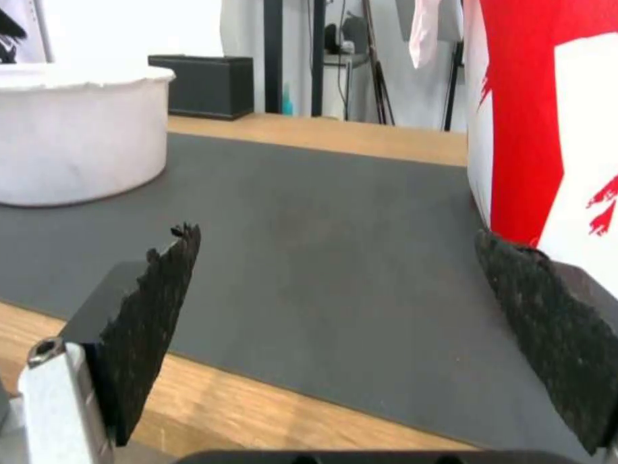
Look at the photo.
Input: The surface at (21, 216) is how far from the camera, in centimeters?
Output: Around 35.7 cm.
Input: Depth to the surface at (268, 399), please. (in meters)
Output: It's 0.195 m away.
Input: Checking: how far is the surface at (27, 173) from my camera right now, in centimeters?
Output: Roughly 33.8 cm.
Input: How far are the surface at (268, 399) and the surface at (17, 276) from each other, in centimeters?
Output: Close to 24.3 cm.
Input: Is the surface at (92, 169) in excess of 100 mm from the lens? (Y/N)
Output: Y.
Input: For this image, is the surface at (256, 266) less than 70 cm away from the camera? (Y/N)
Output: Y.
